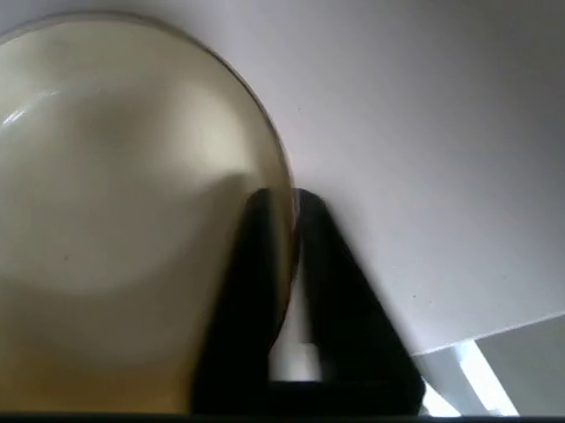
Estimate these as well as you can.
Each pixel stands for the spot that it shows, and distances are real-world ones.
(1) How far is the point at (x=409, y=65) located from the point at (x=458, y=98)? Tell me briefly.
Solution: roughly 22 mm
(2) In this image, is the point at (x=409, y=65) over 300 mm away from the camera? (Y/N)
Solution: N
(3) What depth does the camera see the point at (x=132, y=254) at? Tell me briefly.
Solution: That's 140 mm.
(4) In this picture, how far from the camera is the point at (x=459, y=152)? Tell me briefly.
Solution: 145 mm or so.
(5) Say the depth of the point at (x=298, y=27). Tell me briefly.
Solution: 142 mm from the camera.
